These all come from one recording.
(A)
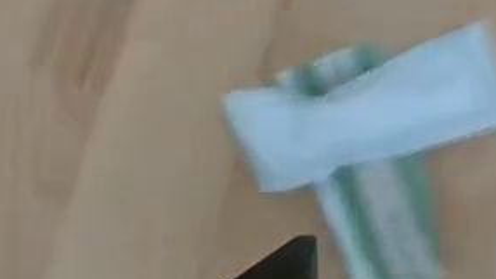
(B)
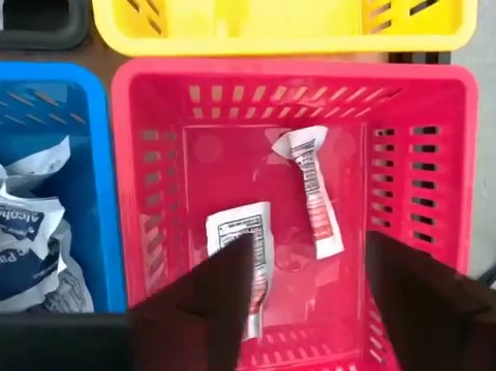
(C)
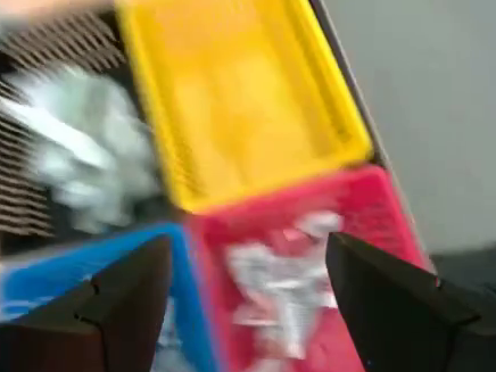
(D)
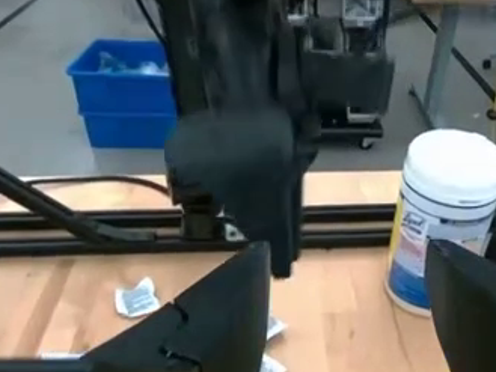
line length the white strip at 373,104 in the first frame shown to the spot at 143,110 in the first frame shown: 0.075m
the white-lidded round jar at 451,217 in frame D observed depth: 0.500m
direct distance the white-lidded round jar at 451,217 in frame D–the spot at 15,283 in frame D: 0.554m
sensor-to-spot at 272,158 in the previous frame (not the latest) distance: 0.269m
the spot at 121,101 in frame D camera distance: 2.346m
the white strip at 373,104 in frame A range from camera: 0.173m
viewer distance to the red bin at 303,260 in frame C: 0.241m
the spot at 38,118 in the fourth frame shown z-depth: 2.677m
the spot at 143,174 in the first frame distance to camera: 0.192m
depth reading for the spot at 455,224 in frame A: 0.173m
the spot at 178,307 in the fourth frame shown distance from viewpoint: 0.073m
